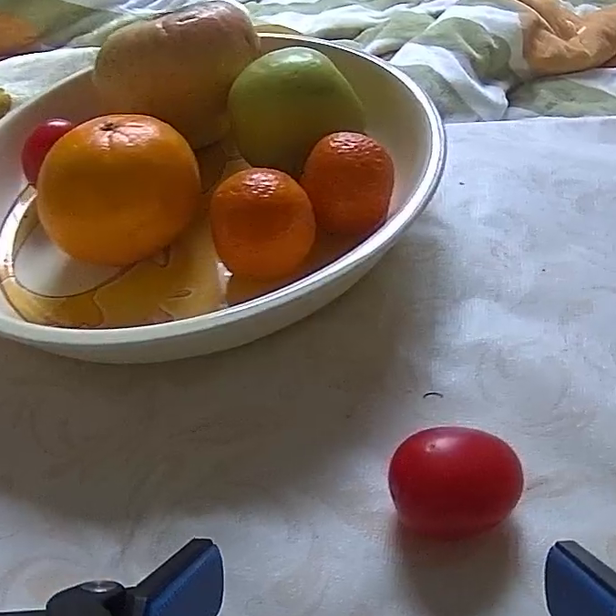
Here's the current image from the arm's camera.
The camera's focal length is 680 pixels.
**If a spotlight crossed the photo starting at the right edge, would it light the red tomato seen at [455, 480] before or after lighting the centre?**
Before.

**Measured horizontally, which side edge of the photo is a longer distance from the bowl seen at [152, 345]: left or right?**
Right.

